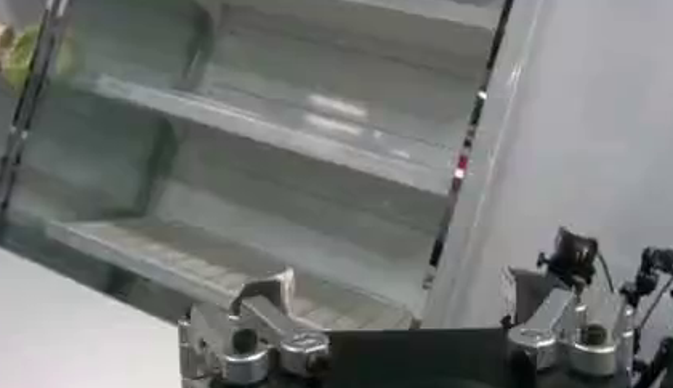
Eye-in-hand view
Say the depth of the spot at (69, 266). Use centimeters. 146.0 cm
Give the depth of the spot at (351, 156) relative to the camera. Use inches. 42.3 in
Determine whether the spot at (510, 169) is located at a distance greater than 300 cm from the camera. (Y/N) N
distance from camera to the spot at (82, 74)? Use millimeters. 1305 mm
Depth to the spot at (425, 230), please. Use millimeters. 1377 mm
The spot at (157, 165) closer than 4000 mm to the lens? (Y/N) Y
